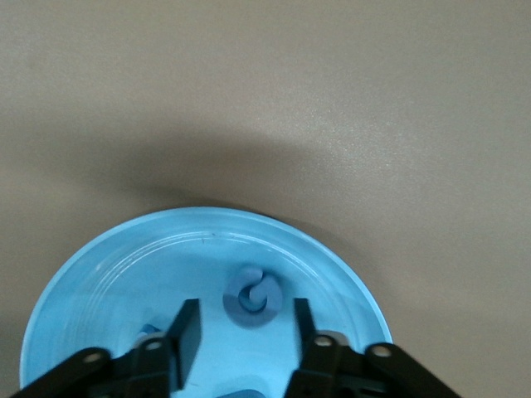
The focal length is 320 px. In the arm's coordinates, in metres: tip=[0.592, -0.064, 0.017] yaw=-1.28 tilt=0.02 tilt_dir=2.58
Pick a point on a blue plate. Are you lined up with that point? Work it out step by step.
Blue plate: pixel (131, 278)
Spot straight below the gripper: (247, 309)
Gap right in the image ~ -0.066 m
Gap up in the image ~ 0.013 m
Image right, in the arm's axes = (cos(yaw), sin(yaw)) = (cos(-1.28), sin(-1.28)) = (0.287, -0.958)
Image up, in the arm's axes = (-sin(yaw), cos(yaw)) = (0.958, 0.287)
Move = gap right * image right + gap up * image up = -0.066 * (0.287, -0.958) + 0.013 * (0.958, 0.287) = (-0.006, 0.067) m
Target = tip + move = (0.592, -0.064) + (-0.006, 0.067) = (0.586, 0.003) m
Distance to move = sqrt((-0.006)**2 + 0.067**2) = 0.067 m
Lined up (within 0.02 m)? 0.067 >= 0.02, so no
